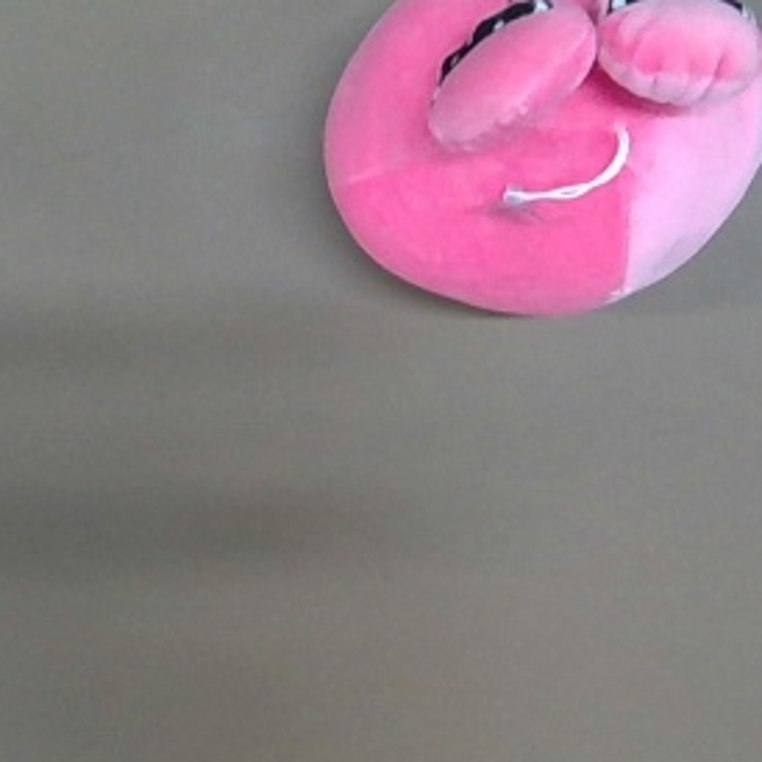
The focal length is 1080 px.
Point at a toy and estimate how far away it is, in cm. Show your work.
Pixel: (549, 171)
Opposite edges: (352, 63), (746, 184)
Apparent size = √((746 - 352)² + (184 - 63)²) = 412 px
Actual size ≈ 16.4 cm
Distance from the camera = focal length · actual size / apparent size = 1080 · 16.4 / 412 = 43.0 cm
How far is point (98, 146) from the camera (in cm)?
52.6
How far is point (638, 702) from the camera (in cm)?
58.4
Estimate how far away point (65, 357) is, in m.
0.55
